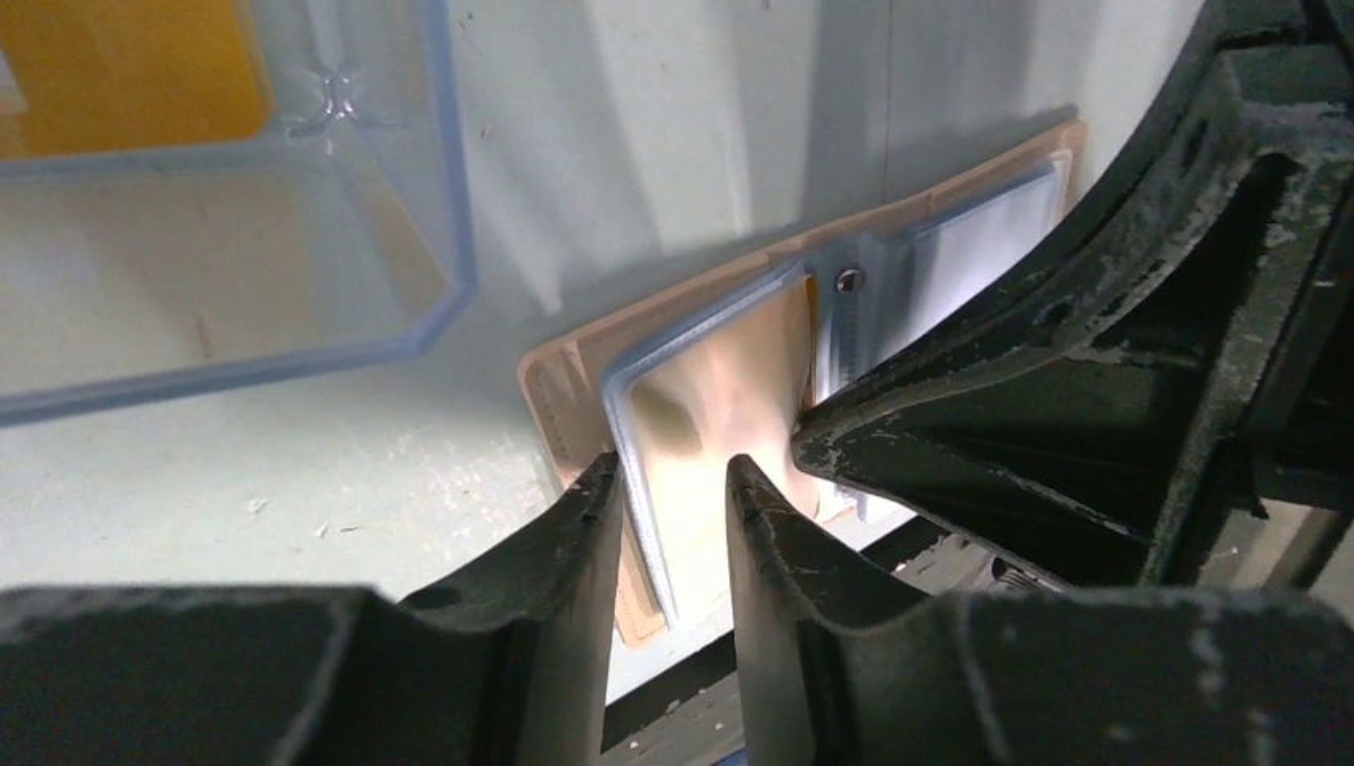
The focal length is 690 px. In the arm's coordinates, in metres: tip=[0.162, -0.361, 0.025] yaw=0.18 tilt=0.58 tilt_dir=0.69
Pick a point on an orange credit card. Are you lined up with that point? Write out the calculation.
Orange credit card: pixel (128, 72)
Going straight down, the gripper lands at: (649, 442)
Offset right in the image ≈ -0.067 m
Offset up in the image ≈ 0.085 m
Image right, in the arm's axes = (cos(yaw), sin(yaw)) = (cos(0.18), sin(0.18)) = (0.984, 0.179)
Image up, in the arm's axes = (-sin(yaw), cos(yaw)) = (-0.179, 0.984)
Move = offset right × image right + offset up × image up = -0.067 × (0.984, 0.179) + 0.085 × (-0.179, 0.984) = (-0.081, 0.072) m
Goal = tip + move = (0.162, -0.361) + (-0.081, 0.072) = (0.081, -0.289) m
Distance to move = √((-0.081)² + 0.072²) = 0.108 m
Lined up (within 0.02 m)? 0.108 ≥ 0.02, so no
